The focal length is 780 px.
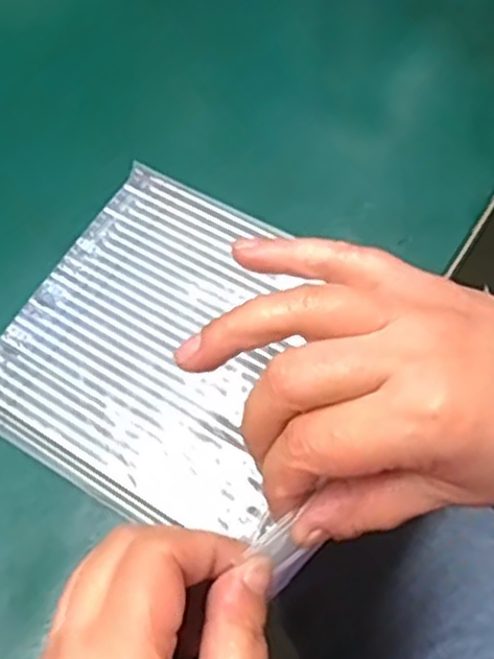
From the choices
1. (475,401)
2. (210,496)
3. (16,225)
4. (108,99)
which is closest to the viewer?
(475,401)

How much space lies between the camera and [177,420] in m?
0.306

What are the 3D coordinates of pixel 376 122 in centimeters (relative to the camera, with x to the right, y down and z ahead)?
(7.0, -11.2, 42.3)

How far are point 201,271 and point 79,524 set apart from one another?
115 millimetres

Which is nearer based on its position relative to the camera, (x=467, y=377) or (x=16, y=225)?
(x=467, y=377)

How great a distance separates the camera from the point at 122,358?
0.320 meters

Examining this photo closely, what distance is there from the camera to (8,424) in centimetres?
31.7

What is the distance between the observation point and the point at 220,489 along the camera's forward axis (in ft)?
0.971

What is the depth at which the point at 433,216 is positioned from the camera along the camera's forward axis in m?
0.376

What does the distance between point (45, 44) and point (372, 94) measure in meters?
0.189

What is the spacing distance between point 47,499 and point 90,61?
25.5 centimetres

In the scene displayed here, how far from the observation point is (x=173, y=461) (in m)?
0.301

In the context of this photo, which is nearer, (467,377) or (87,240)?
(467,377)

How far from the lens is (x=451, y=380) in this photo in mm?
232

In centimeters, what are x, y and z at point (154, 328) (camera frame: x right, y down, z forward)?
(-3.9, -0.1, 32.6)

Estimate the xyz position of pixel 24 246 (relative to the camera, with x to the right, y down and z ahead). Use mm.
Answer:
(-111, -41, 383)

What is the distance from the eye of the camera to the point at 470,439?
0.232 m

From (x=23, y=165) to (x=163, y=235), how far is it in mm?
112

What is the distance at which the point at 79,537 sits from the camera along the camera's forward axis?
0.994ft

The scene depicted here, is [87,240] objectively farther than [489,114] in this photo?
No

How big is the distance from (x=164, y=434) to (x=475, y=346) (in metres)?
0.124

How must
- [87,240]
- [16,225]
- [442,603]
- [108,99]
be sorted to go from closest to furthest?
[87,240], [16,225], [108,99], [442,603]

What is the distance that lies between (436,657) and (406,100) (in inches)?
12.34
